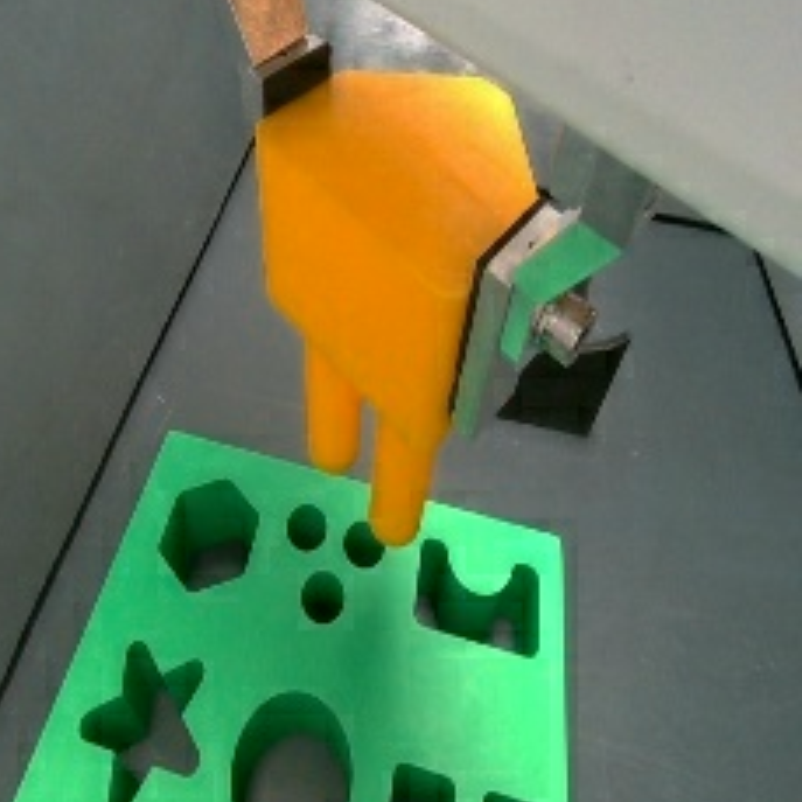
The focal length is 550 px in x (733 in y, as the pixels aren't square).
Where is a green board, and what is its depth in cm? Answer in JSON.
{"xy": [253, 590], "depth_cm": 27.8}
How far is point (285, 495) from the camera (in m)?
0.306
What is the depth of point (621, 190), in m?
0.087
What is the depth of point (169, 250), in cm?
44.8
